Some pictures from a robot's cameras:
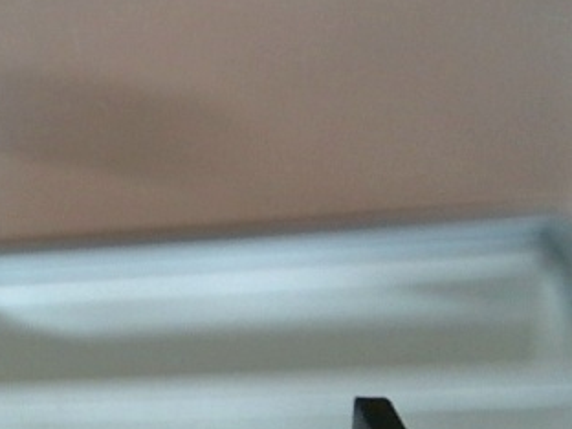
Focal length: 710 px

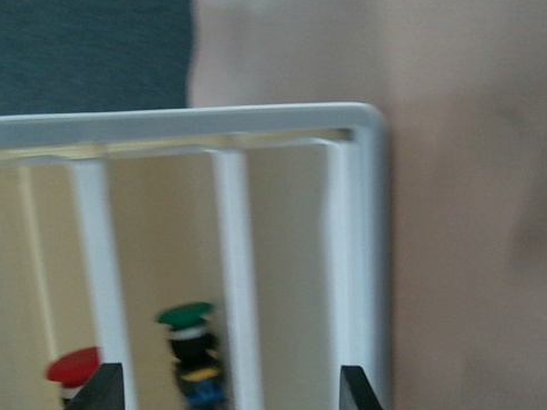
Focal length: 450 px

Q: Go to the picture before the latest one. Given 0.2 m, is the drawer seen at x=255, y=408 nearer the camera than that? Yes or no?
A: No
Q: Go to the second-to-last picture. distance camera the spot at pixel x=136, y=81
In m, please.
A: 0.273 m
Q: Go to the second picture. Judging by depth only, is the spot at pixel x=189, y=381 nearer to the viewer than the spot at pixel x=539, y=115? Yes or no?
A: No
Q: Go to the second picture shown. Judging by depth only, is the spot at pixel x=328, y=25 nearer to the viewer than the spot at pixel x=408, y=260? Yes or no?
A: No
